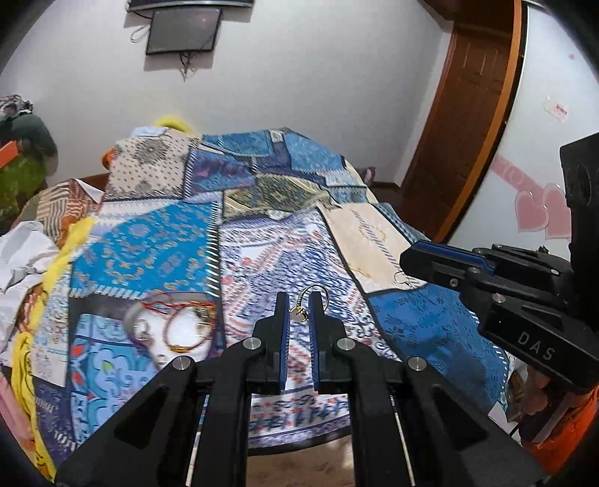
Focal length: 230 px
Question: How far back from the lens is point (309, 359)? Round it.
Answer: around 18 cm

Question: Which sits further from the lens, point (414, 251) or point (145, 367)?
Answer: point (145, 367)

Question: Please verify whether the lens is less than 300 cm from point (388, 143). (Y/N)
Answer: Y

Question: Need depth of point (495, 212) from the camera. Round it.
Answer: around 87 cm

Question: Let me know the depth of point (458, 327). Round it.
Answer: around 22 cm

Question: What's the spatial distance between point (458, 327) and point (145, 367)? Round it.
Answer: around 35 cm

